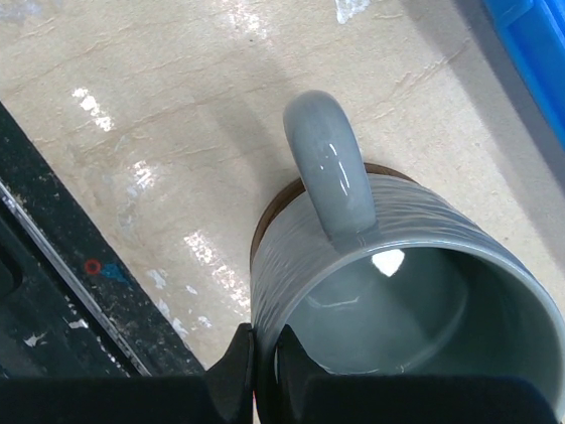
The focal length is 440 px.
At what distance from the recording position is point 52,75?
9.05 inches

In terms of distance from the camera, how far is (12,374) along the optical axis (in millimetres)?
259

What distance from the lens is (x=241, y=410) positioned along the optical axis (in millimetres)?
75

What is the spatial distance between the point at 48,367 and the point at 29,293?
0.047 meters

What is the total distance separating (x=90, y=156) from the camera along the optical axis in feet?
0.779

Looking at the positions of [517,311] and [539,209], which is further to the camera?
[539,209]

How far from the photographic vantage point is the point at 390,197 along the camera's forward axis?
143 mm

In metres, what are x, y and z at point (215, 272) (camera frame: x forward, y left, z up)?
(0.248, 0.038, -0.034)

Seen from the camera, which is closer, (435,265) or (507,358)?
(507,358)

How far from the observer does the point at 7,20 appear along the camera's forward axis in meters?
0.225

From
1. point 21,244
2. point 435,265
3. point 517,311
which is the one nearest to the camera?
point 517,311

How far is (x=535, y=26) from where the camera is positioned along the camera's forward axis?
0.174m

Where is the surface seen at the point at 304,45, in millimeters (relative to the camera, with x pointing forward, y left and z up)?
(223, -11, 84)

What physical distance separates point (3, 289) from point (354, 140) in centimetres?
22.4

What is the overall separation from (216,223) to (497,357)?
15.0cm

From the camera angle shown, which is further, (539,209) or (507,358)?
(539,209)

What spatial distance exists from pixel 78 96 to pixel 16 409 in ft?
0.762

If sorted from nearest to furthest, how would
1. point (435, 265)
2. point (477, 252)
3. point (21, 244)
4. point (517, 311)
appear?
1. point (477, 252)
2. point (517, 311)
3. point (435, 265)
4. point (21, 244)

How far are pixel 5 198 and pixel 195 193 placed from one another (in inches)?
4.66

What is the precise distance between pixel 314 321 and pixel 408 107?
0.391 ft

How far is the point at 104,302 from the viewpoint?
272 mm

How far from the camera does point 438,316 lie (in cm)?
18.6

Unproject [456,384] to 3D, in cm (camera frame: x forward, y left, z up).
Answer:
(3.6, -1.4, -1.4)
